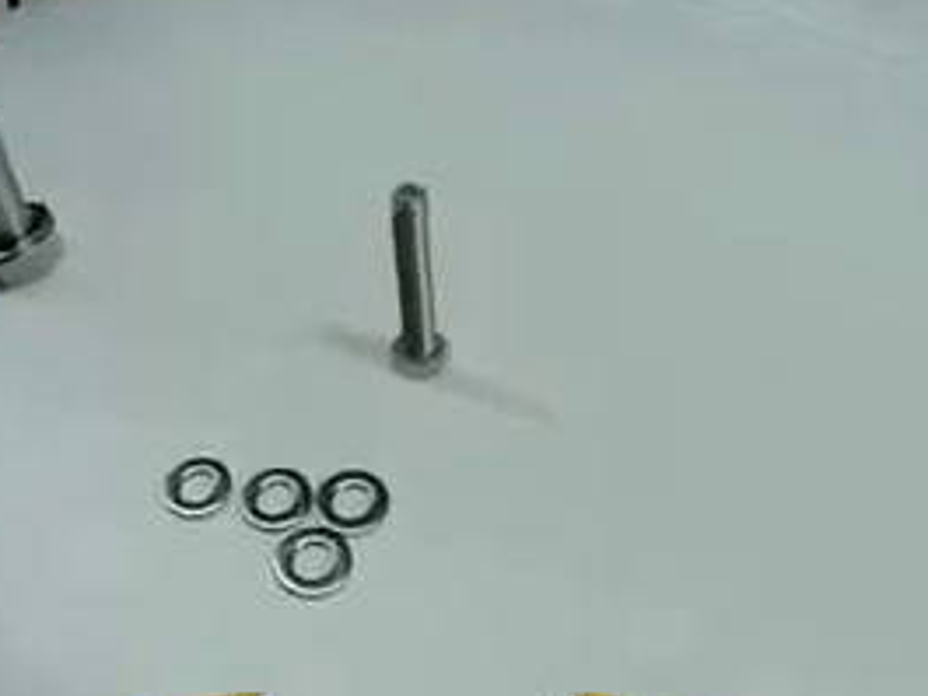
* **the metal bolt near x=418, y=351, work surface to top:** 0.060 meters
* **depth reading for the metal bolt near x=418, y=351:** 0.220 meters
